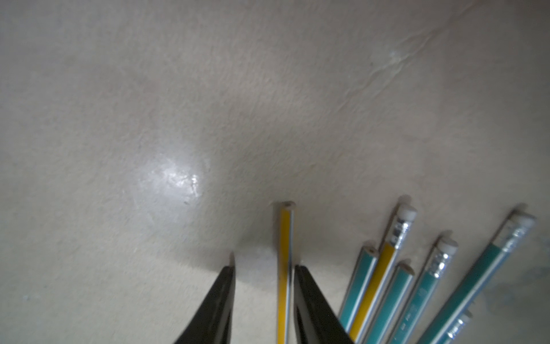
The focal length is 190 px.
- How far is the yellow pencil at pixel (287,209) displaced sideways from the gripper fingers (inches)? Tell me briefly.
- About 0.3 inches right, I think.
- In the wrist camera's image, what's the vertical gap between the yellow pencil at pixel (287,209) and the gripper's pointing direction (inches)? Tell me briefly.
- Just 1.4 inches up.
